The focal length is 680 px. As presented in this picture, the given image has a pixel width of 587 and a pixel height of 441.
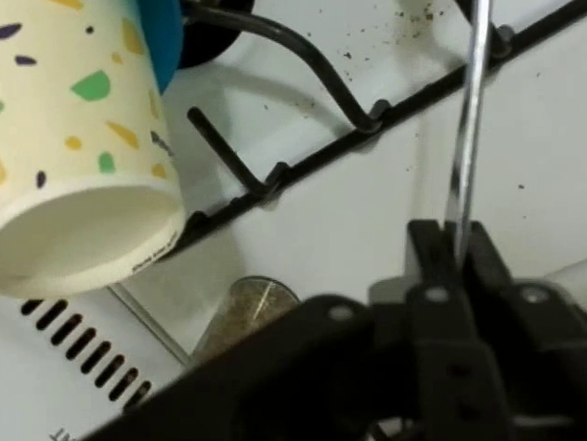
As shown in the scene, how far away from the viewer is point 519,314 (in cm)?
12.1

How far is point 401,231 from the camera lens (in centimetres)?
31.2

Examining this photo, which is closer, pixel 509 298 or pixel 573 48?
pixel 509 298

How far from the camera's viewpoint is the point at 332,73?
0.826ft

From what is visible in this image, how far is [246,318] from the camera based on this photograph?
0.32 meters

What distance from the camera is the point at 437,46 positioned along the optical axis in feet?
0.93

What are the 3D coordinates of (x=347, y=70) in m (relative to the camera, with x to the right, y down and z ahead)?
(0.025, -0.068, 0.303)

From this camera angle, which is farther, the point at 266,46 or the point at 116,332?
the point at 116,332

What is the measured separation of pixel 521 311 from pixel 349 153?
0.612ft

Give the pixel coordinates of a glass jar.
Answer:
(251, 309)

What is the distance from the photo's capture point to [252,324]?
31.4 cm

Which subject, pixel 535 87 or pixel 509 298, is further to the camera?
pixel 535 87

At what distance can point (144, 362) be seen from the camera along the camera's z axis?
1.208 feet

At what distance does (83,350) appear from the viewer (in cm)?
35.0

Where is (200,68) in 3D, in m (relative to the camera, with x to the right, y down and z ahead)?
(-0.044, -0.072, 0.323)

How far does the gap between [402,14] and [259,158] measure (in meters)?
0.10

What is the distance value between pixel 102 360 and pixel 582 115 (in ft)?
0.84

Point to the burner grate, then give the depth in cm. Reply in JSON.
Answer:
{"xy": [578, 4], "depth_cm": 25.0}
